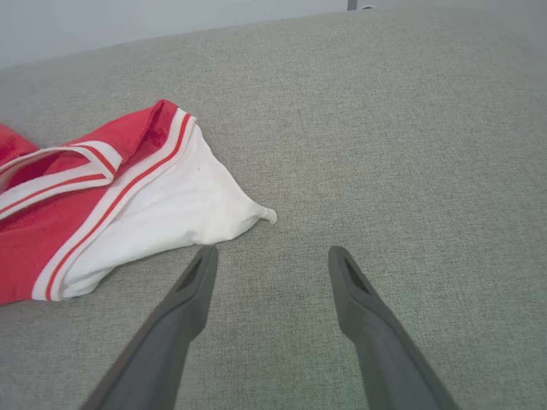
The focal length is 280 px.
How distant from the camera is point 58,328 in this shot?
160 millimetres

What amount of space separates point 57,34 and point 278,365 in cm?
66.4

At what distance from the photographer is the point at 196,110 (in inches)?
9.67

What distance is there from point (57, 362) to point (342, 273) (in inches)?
6.83

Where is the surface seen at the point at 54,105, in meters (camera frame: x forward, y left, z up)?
(0.275, 0.214, 0.098)

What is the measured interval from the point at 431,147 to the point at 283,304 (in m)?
0.155

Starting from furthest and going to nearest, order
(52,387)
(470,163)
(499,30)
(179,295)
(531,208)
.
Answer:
1. (499,30)
2. (470,163)
3. (531,208)
4. (52,387)
5. (179,295)

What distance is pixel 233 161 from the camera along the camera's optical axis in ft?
0.692

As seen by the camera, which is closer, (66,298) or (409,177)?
(66,298)

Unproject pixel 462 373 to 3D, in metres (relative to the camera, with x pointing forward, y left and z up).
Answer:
(0.134, -0.096, -0.085)

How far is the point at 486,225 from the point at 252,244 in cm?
14.6

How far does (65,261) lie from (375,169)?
20.5 centimetres

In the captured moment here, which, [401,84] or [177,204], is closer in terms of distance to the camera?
[177,204]

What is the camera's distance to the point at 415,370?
0.059 meters

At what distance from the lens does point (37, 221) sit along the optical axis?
169 mm

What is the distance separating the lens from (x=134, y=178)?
0.190 meters

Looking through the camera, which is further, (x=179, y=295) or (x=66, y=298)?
(x=66, y=298)

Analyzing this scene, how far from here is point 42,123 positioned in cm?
25.9

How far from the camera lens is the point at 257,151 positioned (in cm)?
21.5

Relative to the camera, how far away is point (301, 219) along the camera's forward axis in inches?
7.17

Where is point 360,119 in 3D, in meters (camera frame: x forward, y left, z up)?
(0.226, -0.068, 0.067)

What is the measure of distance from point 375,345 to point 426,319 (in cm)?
10.3

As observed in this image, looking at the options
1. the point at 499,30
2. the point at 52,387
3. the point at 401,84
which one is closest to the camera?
the point at 52,387
